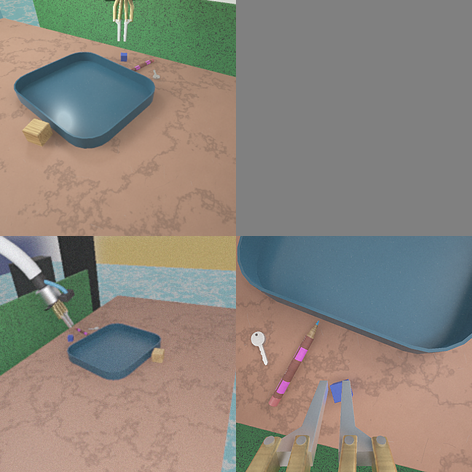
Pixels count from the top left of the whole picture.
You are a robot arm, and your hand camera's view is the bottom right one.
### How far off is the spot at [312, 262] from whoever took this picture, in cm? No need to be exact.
~20 centimetres

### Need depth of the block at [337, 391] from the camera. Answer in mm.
~172 millimetres

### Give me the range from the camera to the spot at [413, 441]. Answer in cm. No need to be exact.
~18 centimetres

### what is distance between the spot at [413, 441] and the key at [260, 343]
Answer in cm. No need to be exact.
~25 centimetres

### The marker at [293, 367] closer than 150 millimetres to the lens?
Nope

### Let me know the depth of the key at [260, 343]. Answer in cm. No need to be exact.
~20 centimetres

